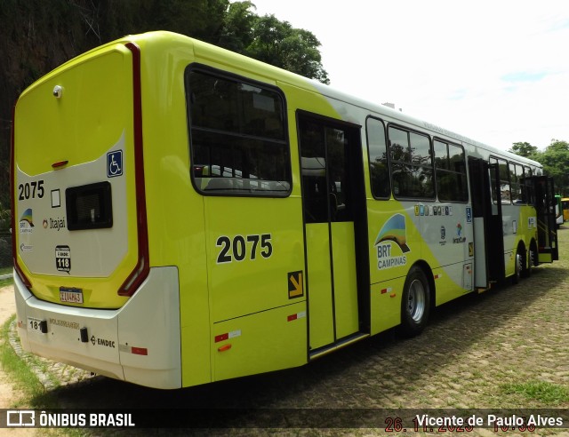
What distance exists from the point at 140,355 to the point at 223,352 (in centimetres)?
64

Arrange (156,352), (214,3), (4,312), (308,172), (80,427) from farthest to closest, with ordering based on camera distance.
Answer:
1. (214,3)
2. (4,312)
3. (308,172)
4. (80,427)
5. (156,352)

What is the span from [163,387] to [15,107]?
3.45 m

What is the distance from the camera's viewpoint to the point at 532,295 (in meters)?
9.34

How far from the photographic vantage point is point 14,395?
4.77m

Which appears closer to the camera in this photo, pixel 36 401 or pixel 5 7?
pixel 36 401

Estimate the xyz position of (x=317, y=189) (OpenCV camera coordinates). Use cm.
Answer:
(36, -31, 493)

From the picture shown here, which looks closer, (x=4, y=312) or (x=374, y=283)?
(x=374, y=283)

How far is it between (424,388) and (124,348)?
3.00 meters

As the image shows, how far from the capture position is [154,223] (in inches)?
130

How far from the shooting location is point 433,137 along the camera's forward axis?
741 centimetres

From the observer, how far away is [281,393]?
183 inches

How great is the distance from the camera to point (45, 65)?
20.9m

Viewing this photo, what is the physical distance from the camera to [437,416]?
405cm

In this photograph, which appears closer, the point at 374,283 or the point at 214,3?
the point at 374,283

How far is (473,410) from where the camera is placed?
163 inches

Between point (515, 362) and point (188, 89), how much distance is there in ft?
15.4

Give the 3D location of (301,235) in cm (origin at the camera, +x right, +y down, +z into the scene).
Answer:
(17, 17, 449)

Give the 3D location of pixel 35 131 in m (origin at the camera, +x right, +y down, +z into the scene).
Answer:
(-2.43, -0.85, 4.45)

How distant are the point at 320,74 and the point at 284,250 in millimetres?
31116

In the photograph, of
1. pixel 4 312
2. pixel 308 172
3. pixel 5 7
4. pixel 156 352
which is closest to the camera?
pixel 156 352

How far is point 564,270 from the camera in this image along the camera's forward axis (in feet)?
42.1

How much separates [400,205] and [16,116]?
4.73 m
